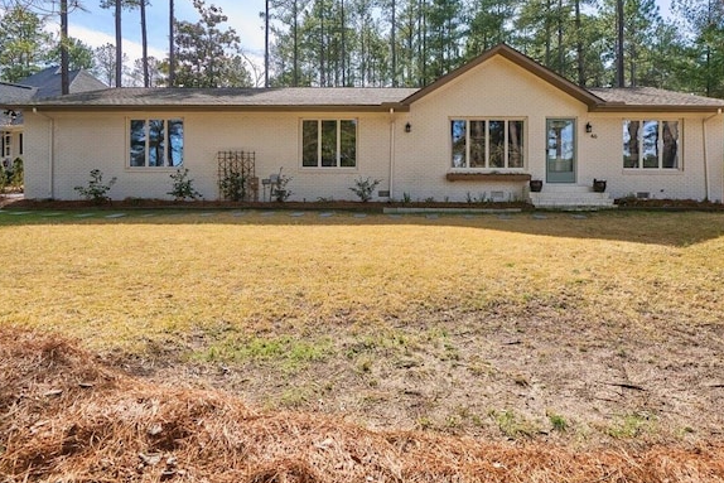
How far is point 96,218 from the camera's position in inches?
413

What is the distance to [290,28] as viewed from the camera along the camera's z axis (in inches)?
1244

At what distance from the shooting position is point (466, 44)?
29.4 meters

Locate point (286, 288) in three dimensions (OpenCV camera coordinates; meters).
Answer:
(-0.74, 0.46, 4.63)

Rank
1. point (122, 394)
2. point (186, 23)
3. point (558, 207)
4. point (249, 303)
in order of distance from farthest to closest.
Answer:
1. point (186, 23)
2. point (558, 207)
3. point (249, 303)
4. point (122, 394)

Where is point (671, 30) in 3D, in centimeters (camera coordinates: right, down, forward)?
(1886, -1282, 2850)

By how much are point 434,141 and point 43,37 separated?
11.7m

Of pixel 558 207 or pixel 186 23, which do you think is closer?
pixel 558 207

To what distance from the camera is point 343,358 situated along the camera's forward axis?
3.10 meters

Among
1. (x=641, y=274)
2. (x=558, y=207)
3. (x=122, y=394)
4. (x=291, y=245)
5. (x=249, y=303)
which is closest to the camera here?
(x=122, y=394)

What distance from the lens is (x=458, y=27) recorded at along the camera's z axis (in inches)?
1137

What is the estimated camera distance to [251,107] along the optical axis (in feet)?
43.2

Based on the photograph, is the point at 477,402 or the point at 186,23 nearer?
the point at 477,402

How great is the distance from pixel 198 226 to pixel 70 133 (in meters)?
7.63

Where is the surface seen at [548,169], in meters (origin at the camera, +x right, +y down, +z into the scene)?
(5.38, -2.07, 13.53)

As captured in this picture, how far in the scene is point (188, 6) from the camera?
2958 centimetres

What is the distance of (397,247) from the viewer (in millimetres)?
6723

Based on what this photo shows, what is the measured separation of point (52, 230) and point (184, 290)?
5.63 meters

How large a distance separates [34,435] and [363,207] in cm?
1090

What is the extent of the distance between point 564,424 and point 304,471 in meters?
1.33

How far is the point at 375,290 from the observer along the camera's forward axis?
14.9ft

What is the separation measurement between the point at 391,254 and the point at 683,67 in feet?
80.8

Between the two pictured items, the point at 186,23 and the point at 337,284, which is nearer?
the point at 337,284
